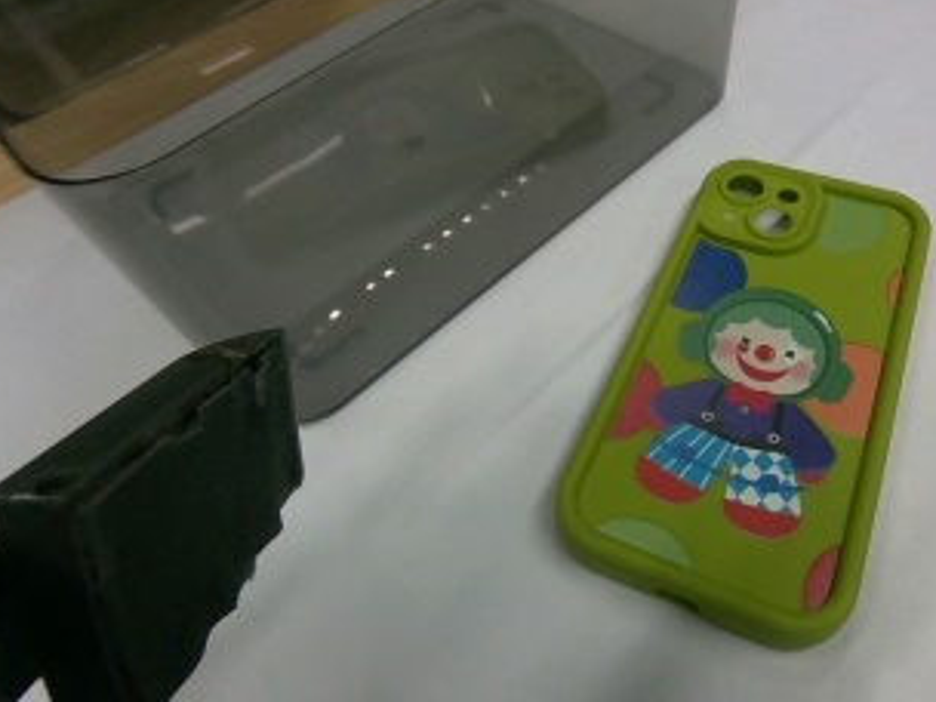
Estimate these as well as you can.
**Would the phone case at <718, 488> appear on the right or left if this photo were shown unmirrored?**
right

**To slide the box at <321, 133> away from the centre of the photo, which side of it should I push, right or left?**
right

